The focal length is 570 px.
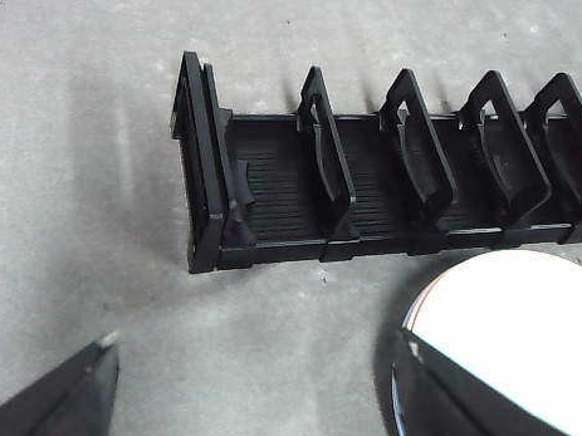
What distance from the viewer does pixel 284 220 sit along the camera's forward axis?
0.400 metres

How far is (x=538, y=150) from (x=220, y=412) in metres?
0.336

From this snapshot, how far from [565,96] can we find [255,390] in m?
0.319

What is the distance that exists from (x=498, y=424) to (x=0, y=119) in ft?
1.270

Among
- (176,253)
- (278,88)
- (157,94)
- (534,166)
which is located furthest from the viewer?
(278,88)

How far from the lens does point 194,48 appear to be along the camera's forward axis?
0.461 m

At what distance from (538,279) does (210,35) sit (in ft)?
1.035

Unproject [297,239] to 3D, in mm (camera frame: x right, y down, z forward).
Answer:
(4, 14, 384)

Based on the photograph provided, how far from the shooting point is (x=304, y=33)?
0.505m

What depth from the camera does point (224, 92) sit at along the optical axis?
1.470 ft

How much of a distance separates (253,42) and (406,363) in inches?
16.35

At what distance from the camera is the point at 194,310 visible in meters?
0.359

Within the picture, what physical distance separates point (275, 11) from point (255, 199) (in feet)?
0.663

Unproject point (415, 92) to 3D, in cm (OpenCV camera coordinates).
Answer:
(8.4, -8.5, 39.0)

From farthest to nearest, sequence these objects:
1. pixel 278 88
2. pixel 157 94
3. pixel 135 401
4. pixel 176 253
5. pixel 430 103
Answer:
pixel 430 103
pixel 278 88
pixel 157 94
pixel 176 253
pixel 135 401

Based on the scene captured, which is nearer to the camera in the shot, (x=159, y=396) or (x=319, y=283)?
(x=159, y=396)

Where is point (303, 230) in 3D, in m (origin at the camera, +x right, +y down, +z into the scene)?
(0.009, 0.009, 0.397)

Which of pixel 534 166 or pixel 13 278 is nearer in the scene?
pixel 13 278

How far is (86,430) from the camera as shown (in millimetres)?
101

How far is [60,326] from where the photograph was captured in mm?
332

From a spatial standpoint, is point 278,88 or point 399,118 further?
point 278,88

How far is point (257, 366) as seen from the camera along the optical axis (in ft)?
1.162

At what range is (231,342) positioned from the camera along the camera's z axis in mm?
356
